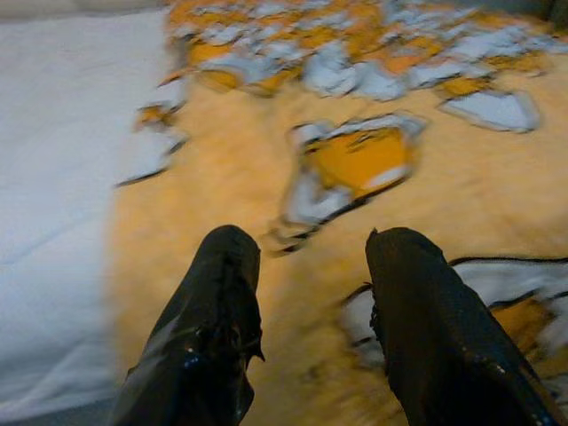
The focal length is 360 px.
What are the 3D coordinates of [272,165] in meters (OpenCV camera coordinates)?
(-0.010, -0.050, 0.377)

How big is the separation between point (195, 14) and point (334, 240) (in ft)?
3.093

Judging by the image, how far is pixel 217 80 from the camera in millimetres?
508

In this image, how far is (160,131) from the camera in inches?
17.40

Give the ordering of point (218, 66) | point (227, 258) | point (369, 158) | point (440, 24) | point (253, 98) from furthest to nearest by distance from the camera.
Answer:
point (440, 24), point (218, 66), point (253, 98), point (369, 158), point (227, 258)

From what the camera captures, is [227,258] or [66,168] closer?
[227,258]

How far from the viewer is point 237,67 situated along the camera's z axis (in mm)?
545

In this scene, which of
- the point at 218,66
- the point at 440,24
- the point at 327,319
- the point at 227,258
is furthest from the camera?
the point at 440,24

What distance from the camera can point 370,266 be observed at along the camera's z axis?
101mm

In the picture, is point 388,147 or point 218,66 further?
point 218,66

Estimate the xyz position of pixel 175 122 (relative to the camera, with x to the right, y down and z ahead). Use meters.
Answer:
(-0.132, -0.113, 0.448)

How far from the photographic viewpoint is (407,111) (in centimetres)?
46.6

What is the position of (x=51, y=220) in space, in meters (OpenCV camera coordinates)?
(-0.227, 0.007, 0.358)

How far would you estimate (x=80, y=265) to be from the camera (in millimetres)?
326

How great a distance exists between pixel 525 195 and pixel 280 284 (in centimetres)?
25.1

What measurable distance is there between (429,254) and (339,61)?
0.535 metres

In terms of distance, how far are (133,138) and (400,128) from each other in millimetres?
336

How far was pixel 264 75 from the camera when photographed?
536 mm

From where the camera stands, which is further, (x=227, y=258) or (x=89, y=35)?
(x=89, y=35)

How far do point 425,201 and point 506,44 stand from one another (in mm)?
541

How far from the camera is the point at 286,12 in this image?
976mm

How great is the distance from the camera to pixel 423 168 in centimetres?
37.5

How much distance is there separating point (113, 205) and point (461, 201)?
343 mm
